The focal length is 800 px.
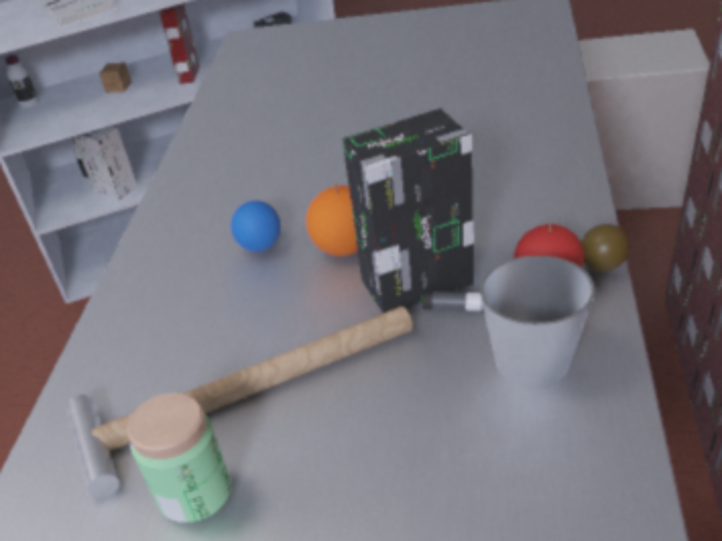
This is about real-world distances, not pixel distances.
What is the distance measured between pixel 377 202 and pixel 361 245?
3.44 inches

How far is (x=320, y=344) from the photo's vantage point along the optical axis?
74.5 centimetres

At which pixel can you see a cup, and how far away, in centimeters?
[535,299], 73.6 centimeters

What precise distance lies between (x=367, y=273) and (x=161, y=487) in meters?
0.322

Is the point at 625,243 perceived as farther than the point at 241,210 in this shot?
No

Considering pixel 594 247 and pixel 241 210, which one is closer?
pixel 594 247

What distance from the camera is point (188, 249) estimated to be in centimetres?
94.6

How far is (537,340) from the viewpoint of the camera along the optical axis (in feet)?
2.172

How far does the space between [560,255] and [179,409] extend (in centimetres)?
38.3

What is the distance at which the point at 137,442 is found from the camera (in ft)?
1.890

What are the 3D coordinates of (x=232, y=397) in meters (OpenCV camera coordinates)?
(-0.117, 0.115, 0.718)

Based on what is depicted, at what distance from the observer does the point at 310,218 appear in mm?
869

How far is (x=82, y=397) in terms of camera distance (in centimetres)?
72.3

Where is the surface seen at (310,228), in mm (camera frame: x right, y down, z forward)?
(-55, -43, 872)

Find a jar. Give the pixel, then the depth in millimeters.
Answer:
[179, 456], 581 millimeters

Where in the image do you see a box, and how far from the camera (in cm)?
(411, 208), 75.0 cm

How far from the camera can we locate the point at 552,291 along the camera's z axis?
28.60 inches

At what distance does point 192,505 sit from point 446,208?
0.355 m

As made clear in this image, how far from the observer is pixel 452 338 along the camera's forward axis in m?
0.769

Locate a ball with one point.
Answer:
(255, 226)
